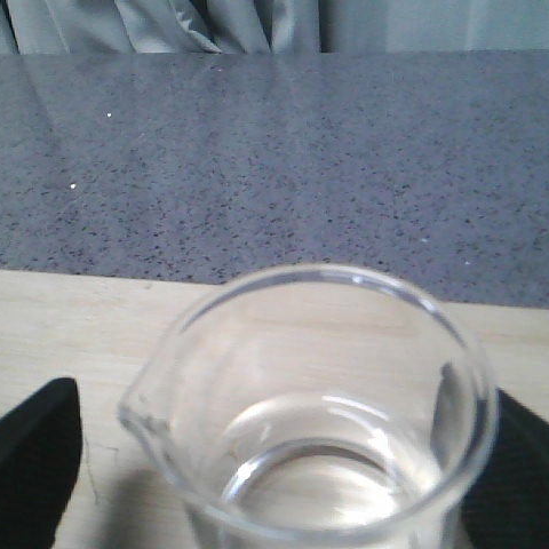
Is the closest approach of the TCP's axis to the cup within 4 cm?
Yes
How far ahead of the fingertips, along the gripper's axis, is the cup? Measure in centimeters.
2.2 cm
